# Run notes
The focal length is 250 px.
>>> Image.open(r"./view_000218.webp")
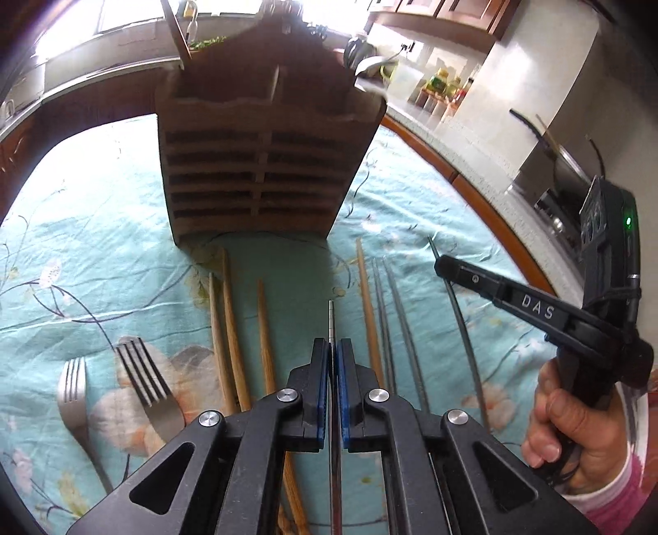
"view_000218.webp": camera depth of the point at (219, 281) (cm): 14.3
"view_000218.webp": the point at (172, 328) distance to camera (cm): 11.7
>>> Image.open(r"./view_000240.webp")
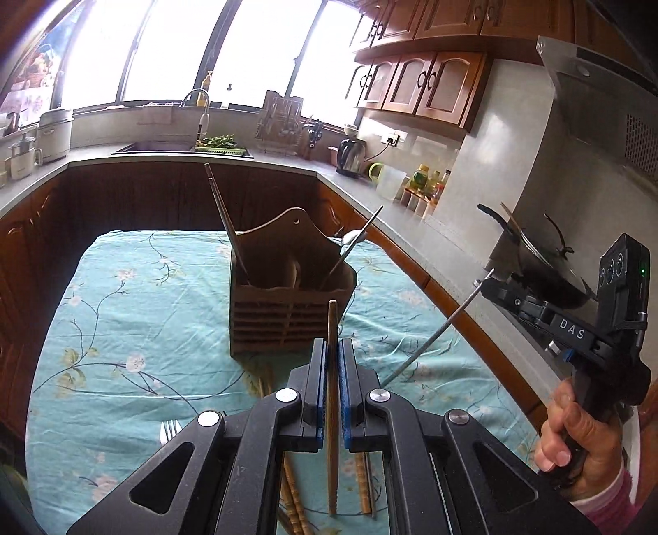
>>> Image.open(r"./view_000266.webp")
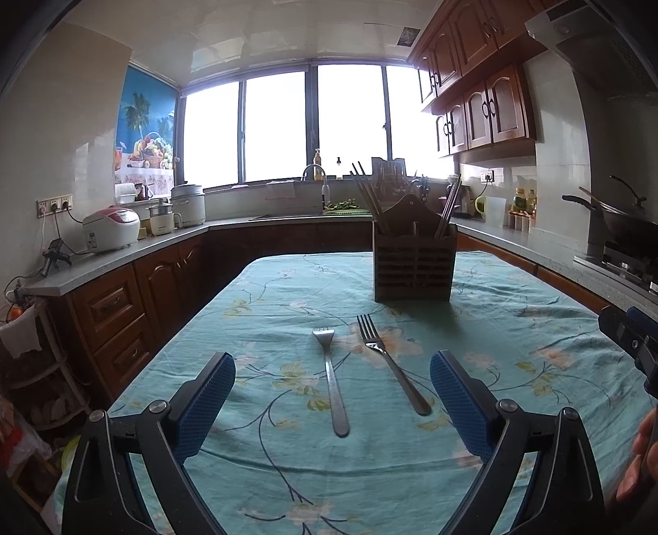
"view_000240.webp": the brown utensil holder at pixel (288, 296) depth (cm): 25.0
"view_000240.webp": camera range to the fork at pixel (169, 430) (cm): 17.7
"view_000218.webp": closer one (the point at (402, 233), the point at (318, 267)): point at (318, 267)
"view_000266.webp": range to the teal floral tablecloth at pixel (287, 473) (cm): 16.0
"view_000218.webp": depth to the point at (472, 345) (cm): 16.6
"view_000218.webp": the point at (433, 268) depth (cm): 20.2
